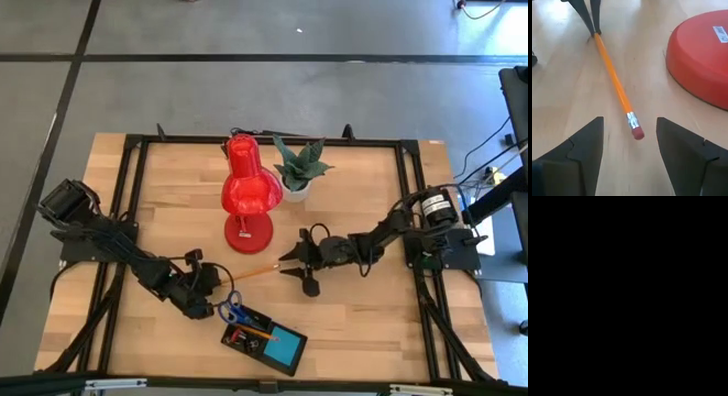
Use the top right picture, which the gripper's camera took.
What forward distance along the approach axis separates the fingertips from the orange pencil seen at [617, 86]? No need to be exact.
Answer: About 6 cm, forward only.
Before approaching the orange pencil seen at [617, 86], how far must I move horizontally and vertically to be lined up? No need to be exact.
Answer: Roughly 1 cm to the left and 1 cm up.
